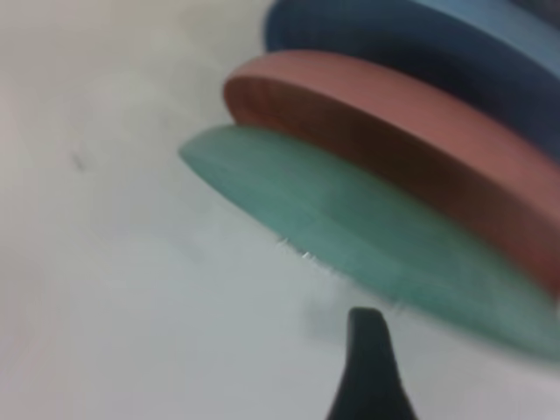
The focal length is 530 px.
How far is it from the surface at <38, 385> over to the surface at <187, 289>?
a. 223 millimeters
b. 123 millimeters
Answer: b.
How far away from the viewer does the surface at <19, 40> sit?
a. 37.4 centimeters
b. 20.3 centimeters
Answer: a.
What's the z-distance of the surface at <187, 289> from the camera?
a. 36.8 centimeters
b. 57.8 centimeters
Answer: a.
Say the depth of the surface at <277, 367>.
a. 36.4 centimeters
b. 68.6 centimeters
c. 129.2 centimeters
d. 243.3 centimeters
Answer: a.
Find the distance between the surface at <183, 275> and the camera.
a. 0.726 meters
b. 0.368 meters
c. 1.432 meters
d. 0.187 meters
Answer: b.
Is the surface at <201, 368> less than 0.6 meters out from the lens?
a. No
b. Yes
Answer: b.
